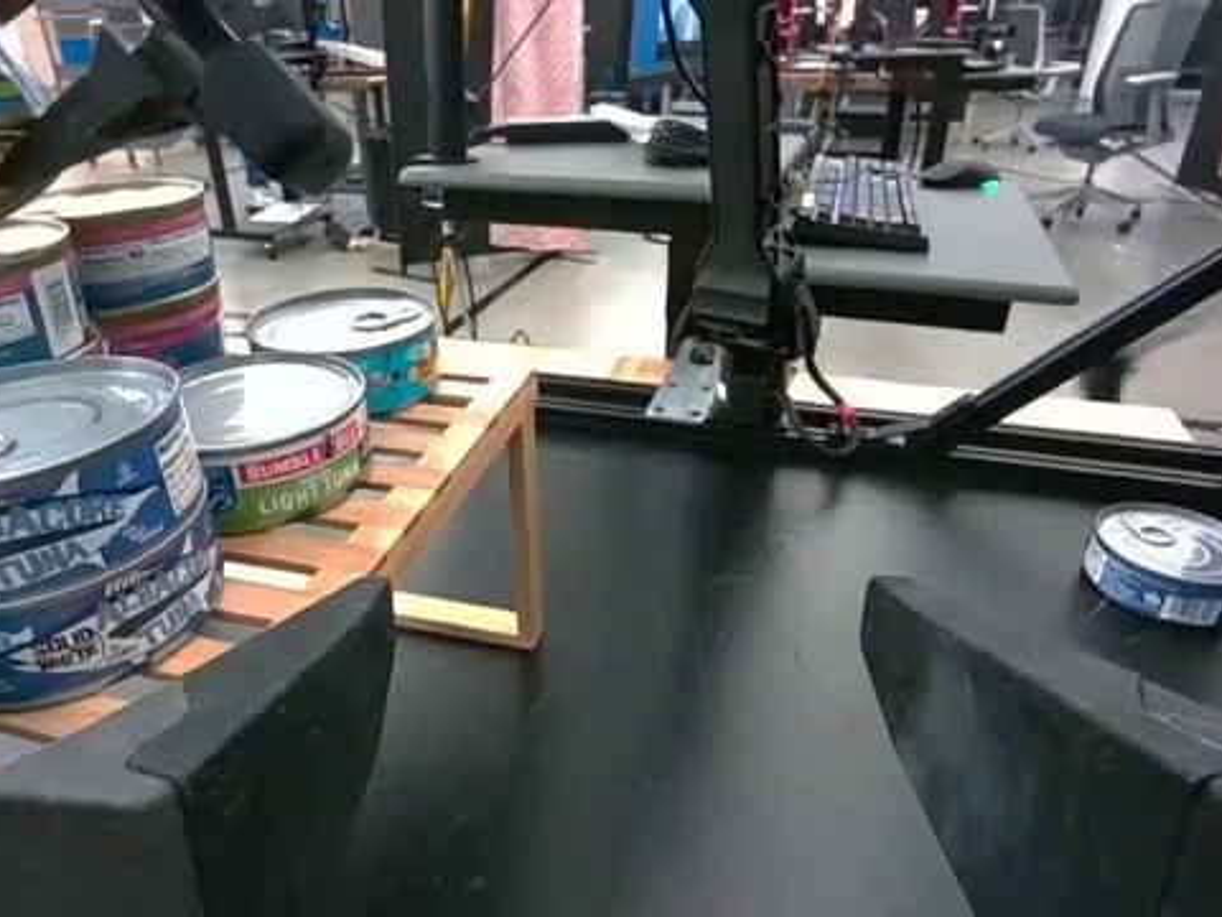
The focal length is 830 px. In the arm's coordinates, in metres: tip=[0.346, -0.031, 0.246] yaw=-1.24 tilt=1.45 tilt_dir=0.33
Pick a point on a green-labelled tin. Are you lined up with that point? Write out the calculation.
Green-labelled tin: pixel (276, 406)
Where the gripper would land if lowered straight down: below the picture
Offset right in the picture ≈ -0.111 m
Offset up in the picture ≈ 0.182 m
Picture right, in the arm's axes = (cos(yaw), sin(yaw)) = (cos(-1.24), sin(-1.24)) = (0.325, -0.946)
Picture up, in the arm's axes = (-sin(yaw), cos(yaw)) = (0.946, 0.325)
Move = offset right · picture right + offset up · picture up = -0.111 · (0.325, -0.946) + 0.182 · (0.946, 0.325) = (0.136, 0.164) m
New position = tip + move = (0.346, -0.031) + (0.136, 0.164) = (0.482, 0.133) m
Length of the move = √(0.136² + 0.164²) = 0.213 m
Lined up (within 0.02 m)? 0.213 ≥ 0.02, so no
